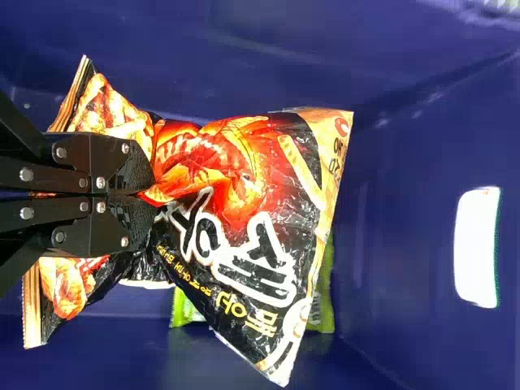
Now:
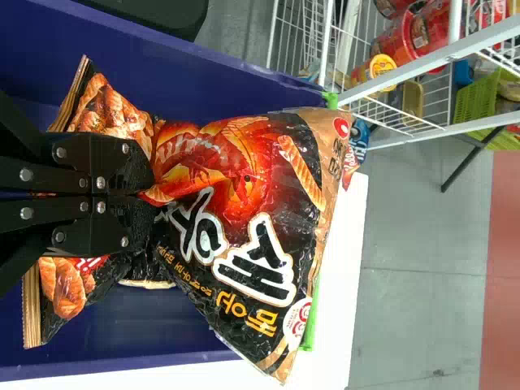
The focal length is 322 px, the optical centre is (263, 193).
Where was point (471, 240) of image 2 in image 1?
out of view
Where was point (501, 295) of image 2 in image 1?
out of view
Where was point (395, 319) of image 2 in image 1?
out of view
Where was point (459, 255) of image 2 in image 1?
out of view
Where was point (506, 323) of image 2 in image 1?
out of view
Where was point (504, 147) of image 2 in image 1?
out of view
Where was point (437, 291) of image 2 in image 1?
out of view
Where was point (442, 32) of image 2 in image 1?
out of view
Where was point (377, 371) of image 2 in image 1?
out of view
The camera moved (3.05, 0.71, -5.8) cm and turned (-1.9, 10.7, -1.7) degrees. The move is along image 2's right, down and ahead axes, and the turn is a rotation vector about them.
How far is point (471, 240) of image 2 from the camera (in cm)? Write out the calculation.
In image 1: out of view, so can't triangulate
Depth ≈ 41.0 cm
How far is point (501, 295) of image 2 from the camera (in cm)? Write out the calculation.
In image 1: out of view, so can't triangulate
Depth ≈ 43.7 cm
